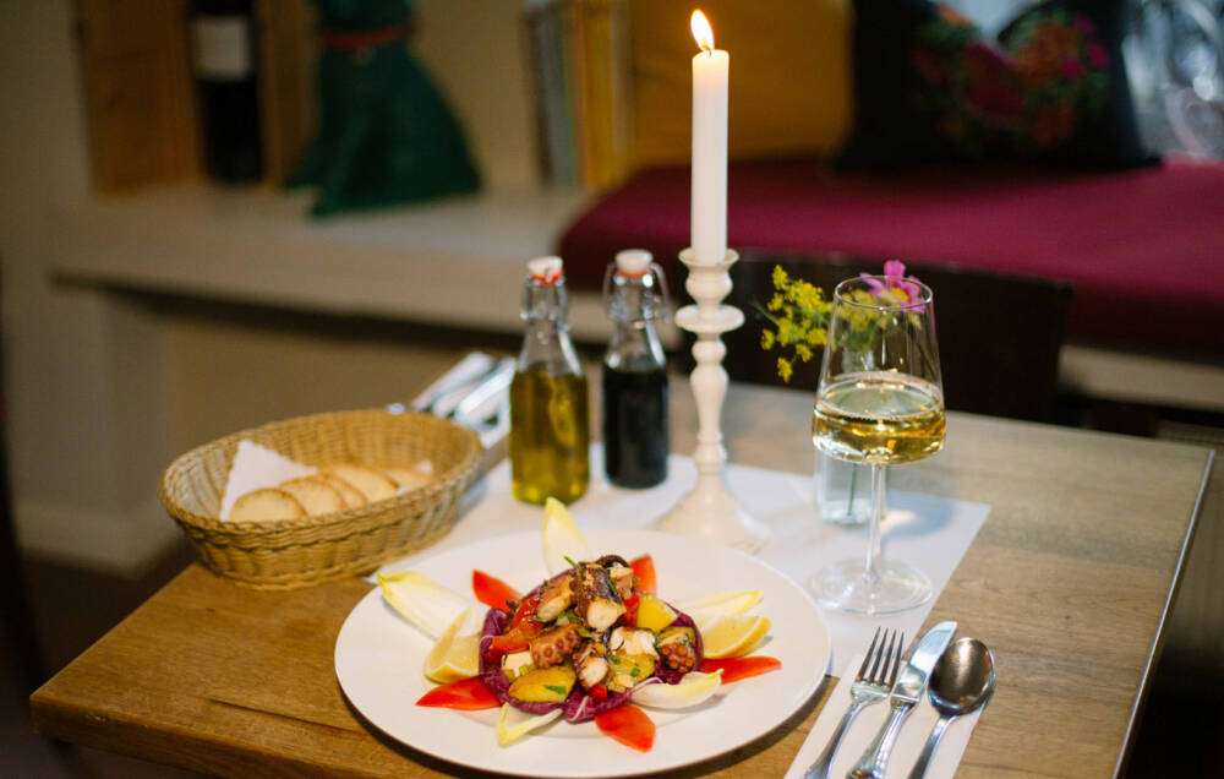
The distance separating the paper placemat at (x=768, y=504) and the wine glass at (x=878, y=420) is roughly 0.2 metres.
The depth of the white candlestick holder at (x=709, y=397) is 1.5 metres.
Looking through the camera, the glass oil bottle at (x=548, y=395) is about 1.5 metres away.
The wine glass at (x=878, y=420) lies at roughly 1.3 metres from the camera.
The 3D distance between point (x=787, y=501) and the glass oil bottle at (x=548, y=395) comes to 0.2 metres.
